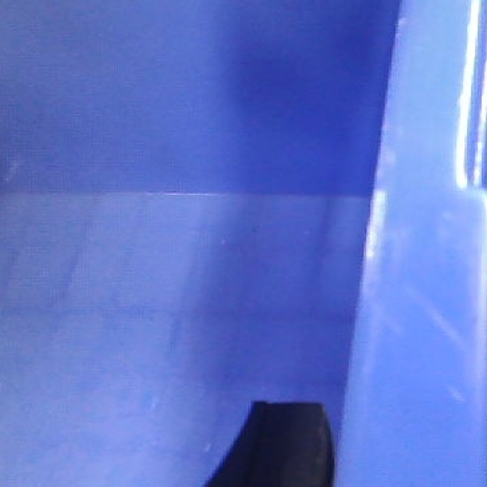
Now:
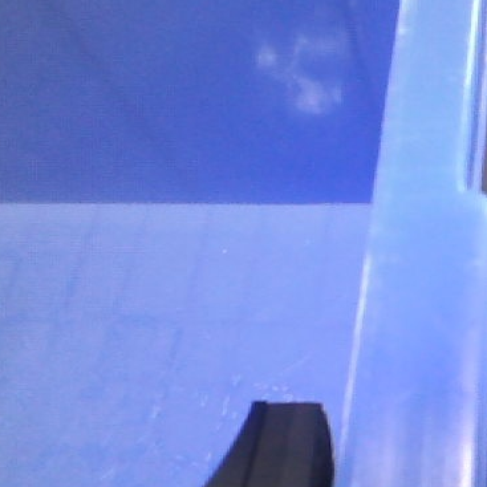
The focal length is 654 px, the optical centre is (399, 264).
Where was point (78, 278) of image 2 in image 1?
[80, 270]
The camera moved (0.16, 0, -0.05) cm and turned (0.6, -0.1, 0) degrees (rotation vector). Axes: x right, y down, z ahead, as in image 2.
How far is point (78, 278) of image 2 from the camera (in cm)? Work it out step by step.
In image 1: (80, 270)
Lens distortion: small
Without the rotation = (80, 270) rotated by (-0.6, 0.1, 0) degrees = (81, 277)
Parallax in x = 81 - 78 = 3 px, too small to triangulate
Depth ≈ 31.4 cm
